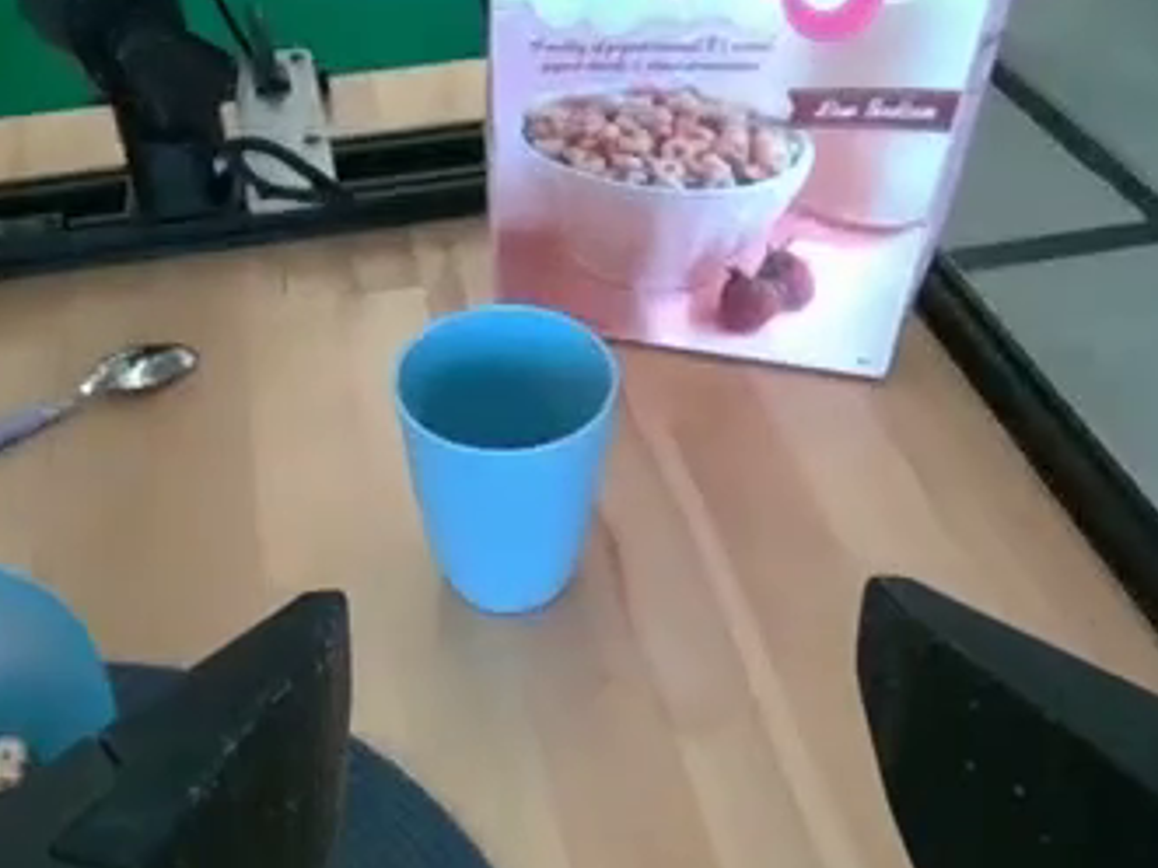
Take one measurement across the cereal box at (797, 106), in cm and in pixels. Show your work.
Physical span ≈ 20.1 cm
Endpoints: (491, 106), (977, 106)
Span in the image = 977 - 491 = 486 px
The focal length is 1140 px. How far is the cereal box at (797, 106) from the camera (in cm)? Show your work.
Distance from the camera = focal length * physical span / span in the image = 1140 * 20.1 / 486 = 47.1 cm
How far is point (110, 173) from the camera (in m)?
0.679
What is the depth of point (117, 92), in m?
0.572
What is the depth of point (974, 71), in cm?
44.5
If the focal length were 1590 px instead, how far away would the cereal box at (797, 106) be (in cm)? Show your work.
Distance from the camera = focal length * physical span / span in the image = 1590 * 20.1 / 486 = 65.8 cm
